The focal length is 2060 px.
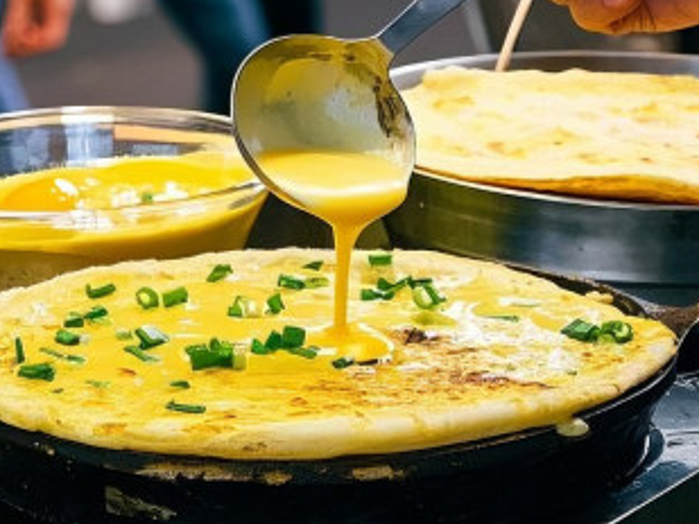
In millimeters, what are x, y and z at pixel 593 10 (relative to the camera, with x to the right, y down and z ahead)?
(283, -293, 2383)

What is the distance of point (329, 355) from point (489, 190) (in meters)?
0.51

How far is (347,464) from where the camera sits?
1558mm

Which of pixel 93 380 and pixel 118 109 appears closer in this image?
pixel 93 380

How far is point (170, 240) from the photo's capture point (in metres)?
2.33

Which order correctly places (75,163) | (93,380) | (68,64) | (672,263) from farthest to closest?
1. (68,64)
2. (75,163)
3. (672,263)
4. (93,380)

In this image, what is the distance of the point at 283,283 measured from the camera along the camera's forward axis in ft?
6.83

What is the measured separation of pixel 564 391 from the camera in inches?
64.6

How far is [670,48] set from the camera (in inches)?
154

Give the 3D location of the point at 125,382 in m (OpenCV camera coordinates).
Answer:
(-0.19, 0.10, 1.75)

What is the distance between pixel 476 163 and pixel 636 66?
64cm

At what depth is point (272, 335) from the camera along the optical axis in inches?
71.9

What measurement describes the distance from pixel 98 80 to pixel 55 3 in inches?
198

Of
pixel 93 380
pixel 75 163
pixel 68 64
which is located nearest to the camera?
pixel 93 380

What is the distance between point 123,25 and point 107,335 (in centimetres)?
942

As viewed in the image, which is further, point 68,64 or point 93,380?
point 68,64

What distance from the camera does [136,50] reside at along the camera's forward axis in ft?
34.2

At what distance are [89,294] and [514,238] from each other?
51 cm

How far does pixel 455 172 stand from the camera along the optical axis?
2429mm

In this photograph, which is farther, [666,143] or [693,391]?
[666,143]

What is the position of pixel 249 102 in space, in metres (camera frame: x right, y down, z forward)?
(-0.10, -0.16, 2.11)

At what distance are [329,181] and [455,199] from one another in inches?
11.7

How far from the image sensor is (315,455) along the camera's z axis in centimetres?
156
